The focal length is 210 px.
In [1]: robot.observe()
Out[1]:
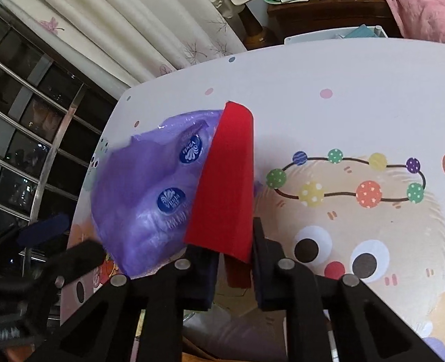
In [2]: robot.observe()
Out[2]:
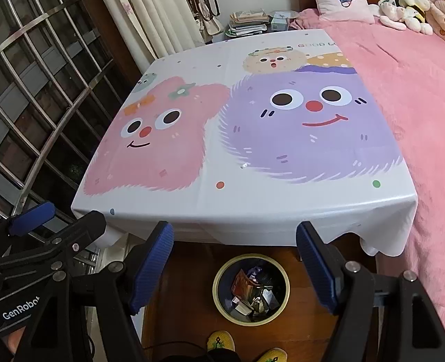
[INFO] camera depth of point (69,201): 81.0 centimetres.
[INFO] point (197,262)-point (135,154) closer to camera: Point (135,154).
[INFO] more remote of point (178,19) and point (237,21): Point (237,21).
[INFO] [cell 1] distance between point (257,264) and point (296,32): 98.2 centimetres.
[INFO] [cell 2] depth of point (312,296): 79.7 centimetres.
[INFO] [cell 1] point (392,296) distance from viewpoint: 10.4 centimetres.
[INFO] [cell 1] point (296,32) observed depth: 72.7 centimetres.
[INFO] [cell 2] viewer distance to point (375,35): 78.9 centimetres.
